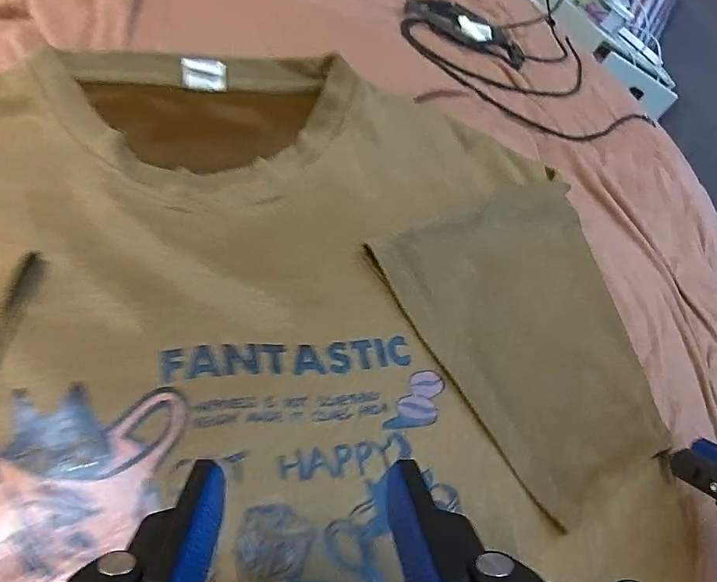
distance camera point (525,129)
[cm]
37.2cm.
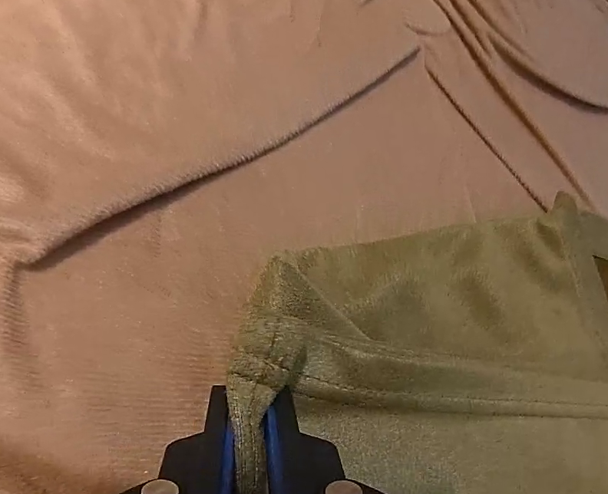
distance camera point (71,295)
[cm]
13.5cm.
